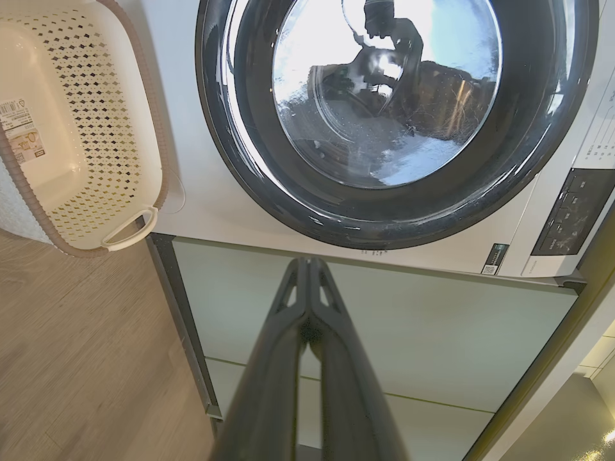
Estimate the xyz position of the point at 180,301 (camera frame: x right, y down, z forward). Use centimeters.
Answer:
(-31.8, 18.1, 79.9)

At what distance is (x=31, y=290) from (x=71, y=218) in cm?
12.9

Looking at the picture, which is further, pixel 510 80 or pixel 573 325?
pixel 573 325

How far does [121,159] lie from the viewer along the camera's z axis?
513 millimetres

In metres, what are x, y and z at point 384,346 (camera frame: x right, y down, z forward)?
(0.174, 0.262, 0.718)

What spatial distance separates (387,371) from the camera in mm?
756

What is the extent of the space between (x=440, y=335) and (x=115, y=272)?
0.681 metres

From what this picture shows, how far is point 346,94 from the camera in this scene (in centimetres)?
45.8

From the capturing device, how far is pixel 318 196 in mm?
508

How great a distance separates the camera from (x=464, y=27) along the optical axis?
14.98 inches

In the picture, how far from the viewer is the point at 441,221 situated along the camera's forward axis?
47.6 centimetres

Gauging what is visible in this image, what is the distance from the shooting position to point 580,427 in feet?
4.051

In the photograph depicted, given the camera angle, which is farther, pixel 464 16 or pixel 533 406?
pixel 533 406

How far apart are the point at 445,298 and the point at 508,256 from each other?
0.139 metres

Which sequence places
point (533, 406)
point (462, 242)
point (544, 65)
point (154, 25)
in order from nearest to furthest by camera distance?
1. point (544, 65)
2. point (154, 25)
3. point (462, 242)
4. point (533, 406)

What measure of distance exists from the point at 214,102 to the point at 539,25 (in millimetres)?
416

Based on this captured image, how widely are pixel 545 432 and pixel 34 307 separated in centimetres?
171.4

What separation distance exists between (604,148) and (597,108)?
0.198 feet

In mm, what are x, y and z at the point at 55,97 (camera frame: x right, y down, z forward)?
(-376, -199, 452)

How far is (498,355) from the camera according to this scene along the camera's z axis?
64.5cm

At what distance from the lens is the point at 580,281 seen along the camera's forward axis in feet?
1.717

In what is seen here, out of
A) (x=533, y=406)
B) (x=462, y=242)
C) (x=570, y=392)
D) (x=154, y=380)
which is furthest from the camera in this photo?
(x=570, y=392)

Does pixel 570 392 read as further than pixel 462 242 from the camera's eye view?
Yes
